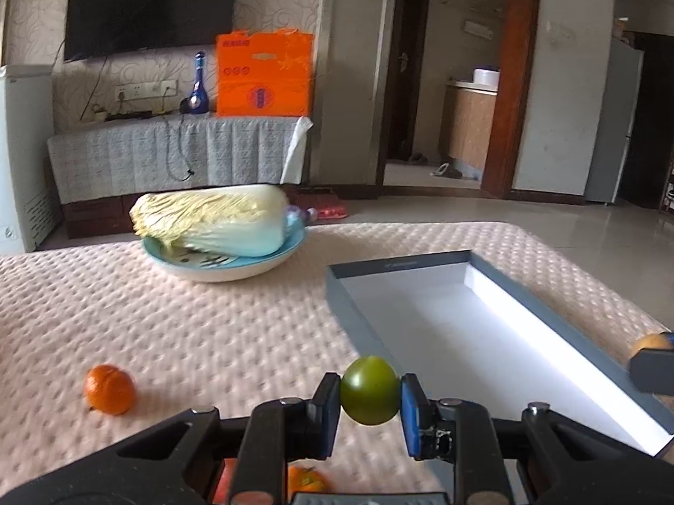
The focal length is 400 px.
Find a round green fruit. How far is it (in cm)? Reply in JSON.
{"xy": [370, 397], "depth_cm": 14.7}
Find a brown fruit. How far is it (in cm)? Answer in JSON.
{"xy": [649, 343], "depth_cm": 14.2}
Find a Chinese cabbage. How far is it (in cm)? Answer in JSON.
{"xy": [217, 225], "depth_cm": 42.3}
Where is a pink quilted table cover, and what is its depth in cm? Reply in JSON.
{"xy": [158, 329], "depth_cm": 33.5}
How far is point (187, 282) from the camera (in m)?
0.414
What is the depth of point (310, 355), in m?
0.331
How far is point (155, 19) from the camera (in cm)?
141.1
